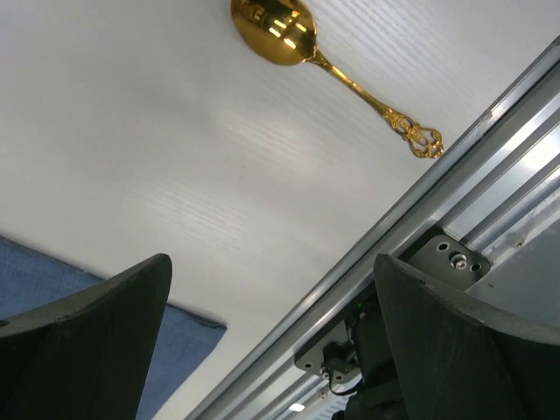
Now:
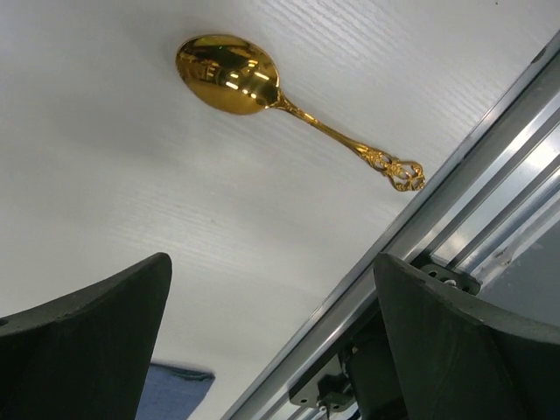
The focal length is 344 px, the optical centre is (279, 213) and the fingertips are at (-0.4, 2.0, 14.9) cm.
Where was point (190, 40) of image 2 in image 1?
out of view
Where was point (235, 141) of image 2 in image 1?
[271, 93]
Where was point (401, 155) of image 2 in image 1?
[422, 121]
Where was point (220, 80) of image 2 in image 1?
[264, 25]
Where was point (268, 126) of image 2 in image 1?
[302, 80]
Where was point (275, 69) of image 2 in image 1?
[313, 22]
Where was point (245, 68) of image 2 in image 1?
[288, 18]
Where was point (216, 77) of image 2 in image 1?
[262, 21]
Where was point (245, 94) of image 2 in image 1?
[285, 44]
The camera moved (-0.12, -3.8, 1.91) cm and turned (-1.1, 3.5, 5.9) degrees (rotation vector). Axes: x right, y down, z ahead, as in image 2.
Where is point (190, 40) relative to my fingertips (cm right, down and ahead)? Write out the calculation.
In image 1: out of view, so can't triangulate
Estimated depth ≈ 14.5 cm
Right of the camera = (x - centre x) · depth / focal length = (190 - 279) · 14.5 / 344 = -3.8 cm
Down from the camera = (y - centre y) · depth / focal length = (40 - 213) · 14.5 / 344 = -7.3 cm
From the fingertips = (right, down, depth) - fingertips = (-3.8, -7.3, 14.5) - (-0.4, 2.0, 14.9) = (-3.4, -9.3, -0.4) cm
Between the fingers? no
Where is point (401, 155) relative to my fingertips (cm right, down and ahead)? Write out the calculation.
In image 1: (422, 121)
Lens distortion: small
Without the rotation = (422, 121) rotated by (1.1, -3.5, -5.9) degrees = (388, 103)
Disparity in y = 103 - 155 = -52 px
Pixels from centre = 103 - 213 = -110 px
Depth = (focal length · move down - pixels from centre · move ahead) / disparity = (344 · (-3.8) - (-110) · 1.91) / (-52) = (-1307.2 - (-210.1)) / (-52) = -1097.1 / (-52) = 21.1 cm
Right of the camera = (x - centre x) · depth / focal length = (401 - 279) · 21.1 / 344 = 7.5 cm
Down from the camera = (y - centre y) · depth / focal length = (155 - 213) · 21.1 / 344 = -3.6 cm
From the fingertips = (right, down, depth) - fingertips = (7.5, -3.6, 21.1) - (-0.4, 2.0, 14.9) = (7.9, -5.6, 6.2) cm
Between the fingers? no
